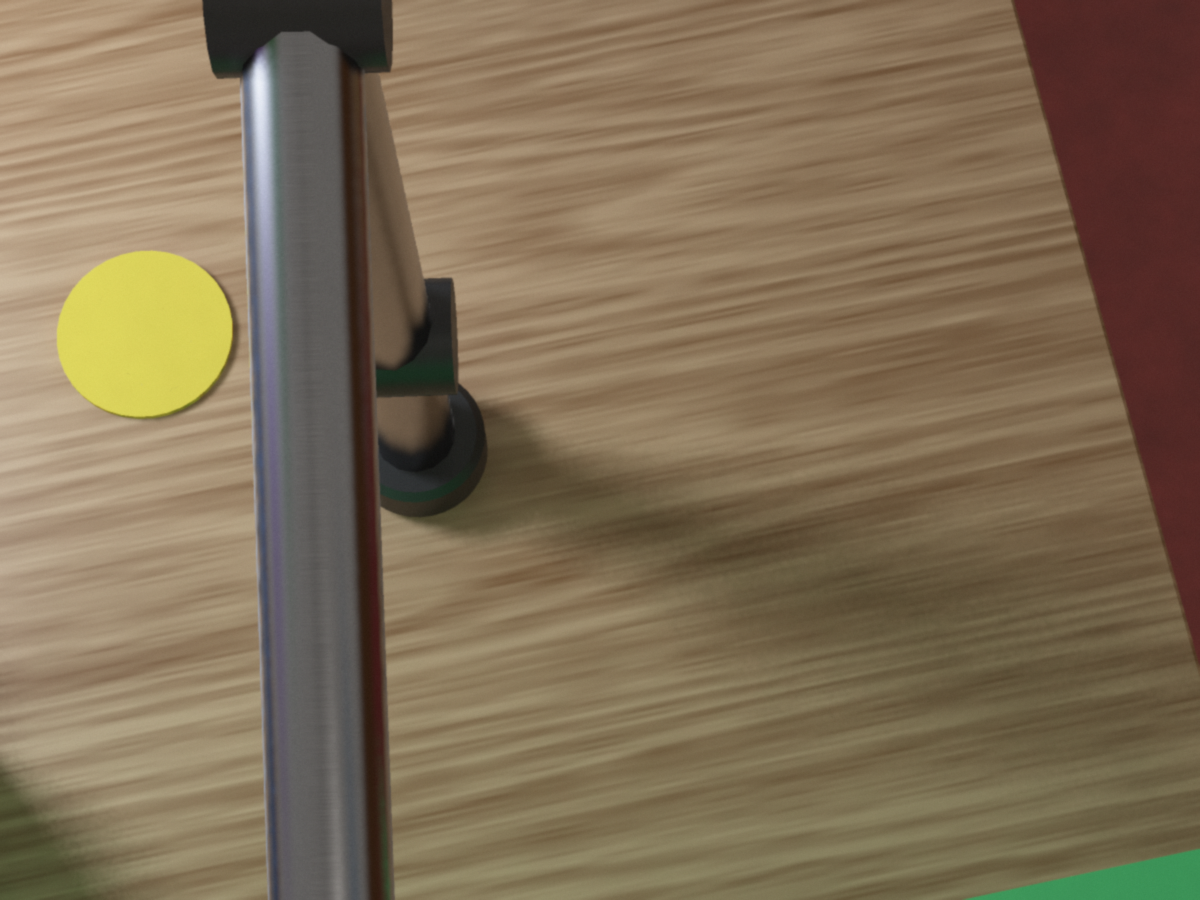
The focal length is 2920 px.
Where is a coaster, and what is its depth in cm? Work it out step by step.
Position in the image: (145, 334)
Endpoints: (57, 335), (232, 335)
Apparent size = 232 − 57 = 175 px
True size ≈ 9.0 cm
Distance = focal length × true size / apparent size = 2920 × 9.0 / 175 = 150.2 cm
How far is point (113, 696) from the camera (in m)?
1.445
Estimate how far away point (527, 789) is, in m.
1.428
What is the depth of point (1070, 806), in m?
1.422
